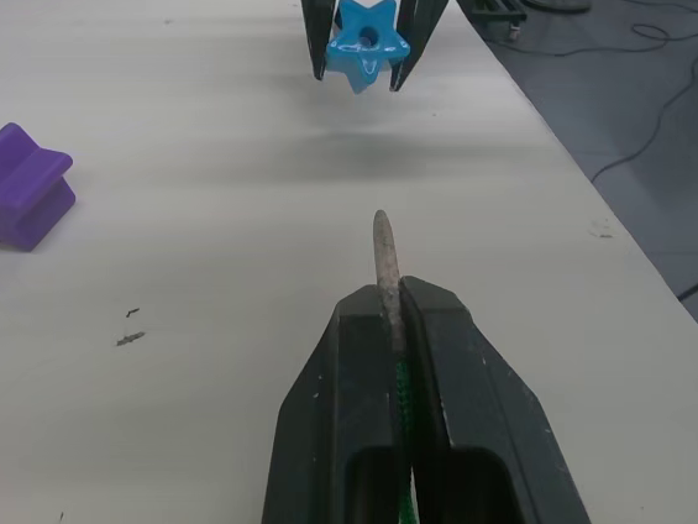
Which of the surface at <164, 286> and the surface at <489, 190> is the camera farther from?
a) the surface at <164, 286>
b) the surface at <489, 190>
b

I want to know how far the surface at <203, 282> is from the camera.
a) 978 mm
b) 152 mm
c) 526 mm
d) 283 mm
b

how far between the surface at <29, 253> and the surface at <489, 190>
a) 166 mm
b) 258 mm
a

In this photo, does the surface at <452, 363> lie less than 30 mm from the point the shot was taken from?
a) Yes
b) No
b

Estimate the depth separation of the surface at <335, 20> relative to the surface at <29, 253>.
a) 11 mm
b) 21 mm
c) 40 mm
d) 78 mm
c

Report the depth value at the surface at <124, 287>.
a) 150 mm
b) 82 mm
a

Between the surface at <335, 20> and the surface at <452, 363>, how far is it?
a) 176 mm
b) 62 mm
c) 105 mm
a

